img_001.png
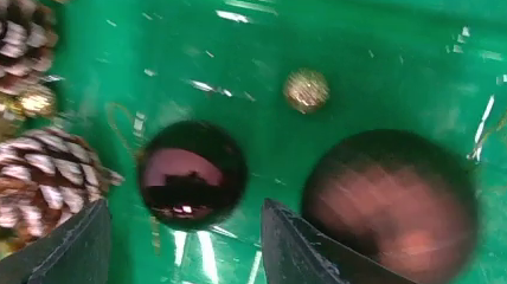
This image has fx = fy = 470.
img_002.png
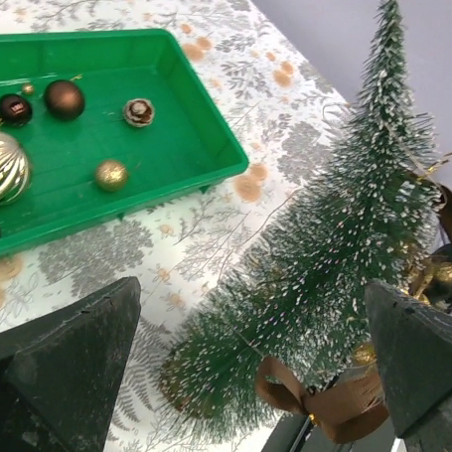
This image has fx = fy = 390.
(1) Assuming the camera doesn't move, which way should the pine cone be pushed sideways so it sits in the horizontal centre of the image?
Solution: Right
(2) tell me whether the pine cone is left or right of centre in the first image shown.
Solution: Left
